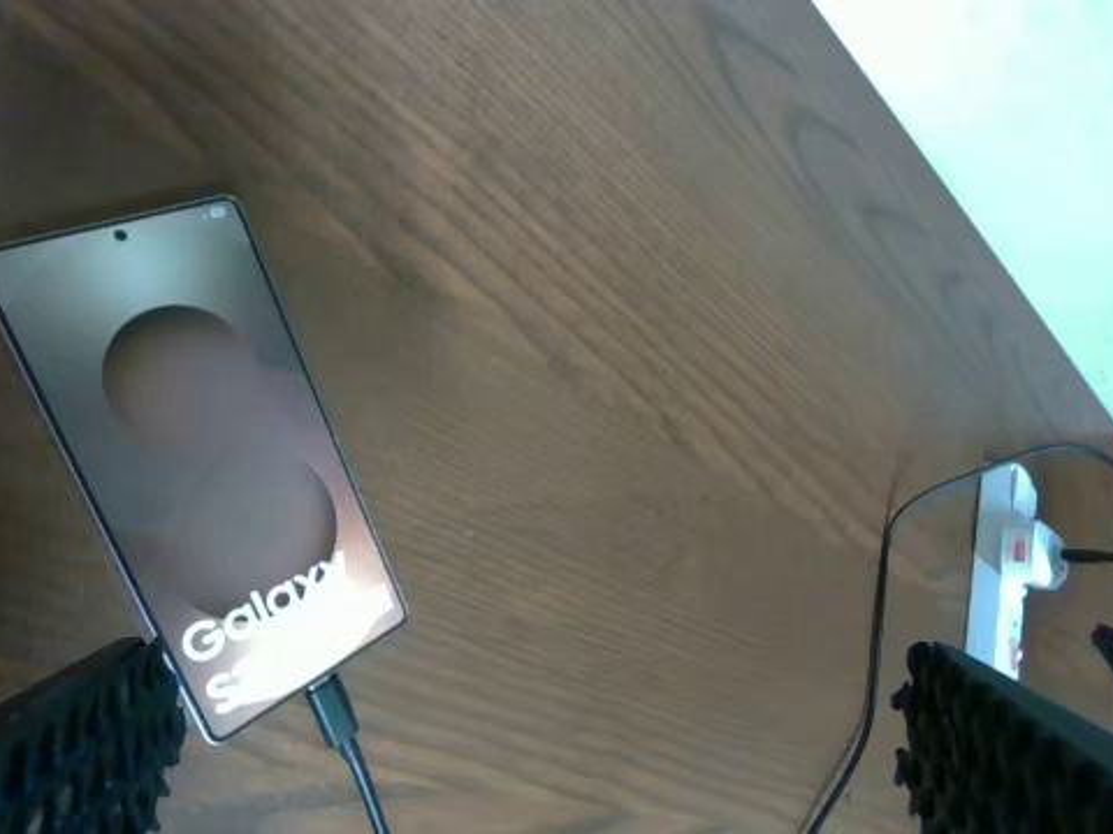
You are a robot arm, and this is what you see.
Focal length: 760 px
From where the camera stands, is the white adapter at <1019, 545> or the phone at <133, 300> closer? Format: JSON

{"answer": "phone"}

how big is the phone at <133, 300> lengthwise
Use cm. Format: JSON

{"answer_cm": 15.9}

